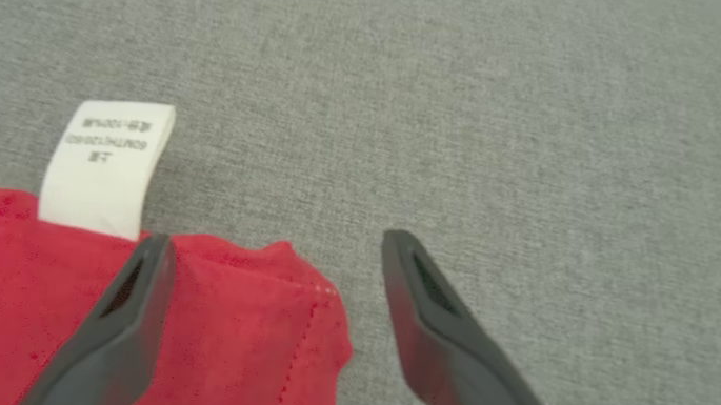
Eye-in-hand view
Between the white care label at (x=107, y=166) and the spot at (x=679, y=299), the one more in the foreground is the white care label at (x=107, y=166).
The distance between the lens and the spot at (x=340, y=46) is 18.4 centimeters.
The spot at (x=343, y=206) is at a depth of 15.1 centimeters.
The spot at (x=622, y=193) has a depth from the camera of 18.4 centimeters.
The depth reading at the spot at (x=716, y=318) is 17.0 centimeters.
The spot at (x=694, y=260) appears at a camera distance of 17.8 centimeters.
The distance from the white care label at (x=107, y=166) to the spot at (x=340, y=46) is 10.1 centimeters.
